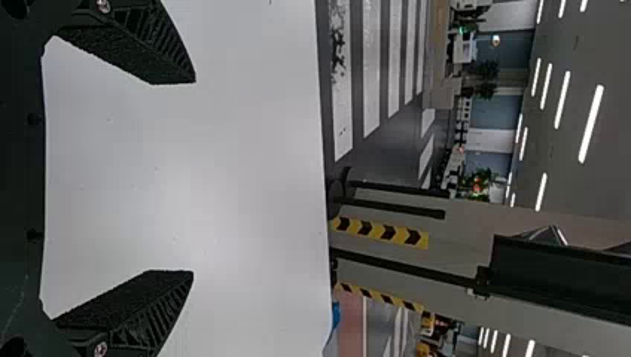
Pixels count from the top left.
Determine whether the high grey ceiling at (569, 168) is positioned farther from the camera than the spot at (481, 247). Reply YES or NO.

YES

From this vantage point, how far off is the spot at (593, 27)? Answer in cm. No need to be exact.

around 574 centimeters

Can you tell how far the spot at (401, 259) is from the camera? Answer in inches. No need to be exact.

around 103 inches

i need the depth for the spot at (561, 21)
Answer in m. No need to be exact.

around 8.14 meters

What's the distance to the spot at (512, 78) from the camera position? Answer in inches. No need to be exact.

around 519 inches

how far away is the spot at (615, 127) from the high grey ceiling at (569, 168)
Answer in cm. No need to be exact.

around 194 centimeters

